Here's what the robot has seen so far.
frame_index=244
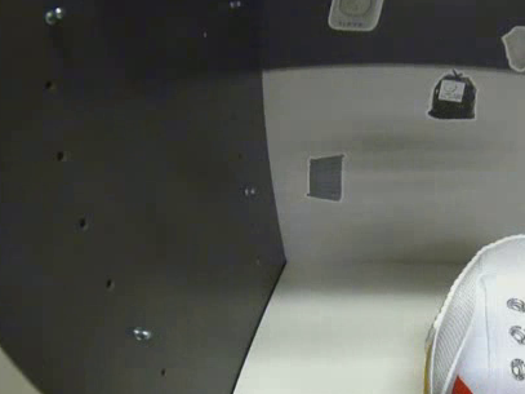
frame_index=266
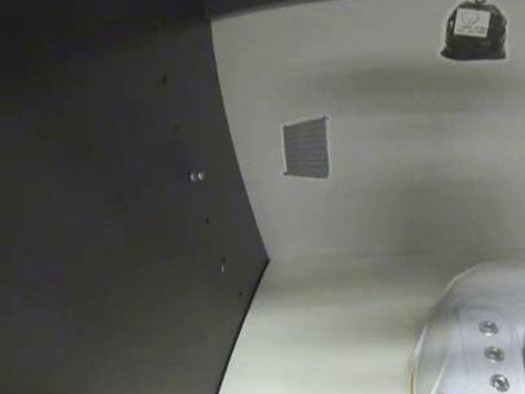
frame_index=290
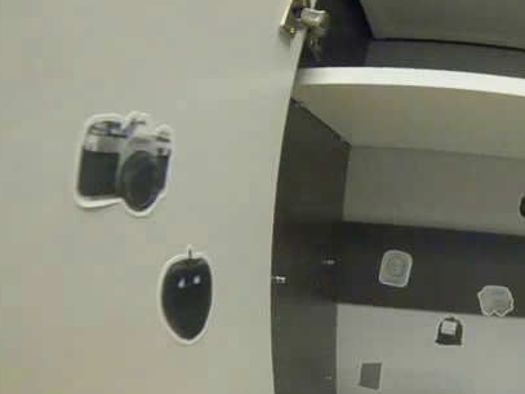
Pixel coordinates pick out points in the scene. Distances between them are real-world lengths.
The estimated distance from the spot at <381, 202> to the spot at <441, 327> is 22 cm.
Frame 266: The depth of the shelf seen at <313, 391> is 21 cm.
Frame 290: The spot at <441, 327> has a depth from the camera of 51 cm.
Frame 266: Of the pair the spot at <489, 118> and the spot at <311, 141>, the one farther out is the spot at <311, 141>.
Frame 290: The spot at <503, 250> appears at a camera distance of 49 cm.
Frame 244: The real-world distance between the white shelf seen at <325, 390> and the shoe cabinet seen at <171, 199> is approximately 18 cm.
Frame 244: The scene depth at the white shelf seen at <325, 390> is 26 cm.
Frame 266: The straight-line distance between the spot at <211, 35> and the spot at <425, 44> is 14 cm.
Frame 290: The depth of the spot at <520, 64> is 50 cm.
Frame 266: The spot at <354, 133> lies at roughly 28 cm from the camera.
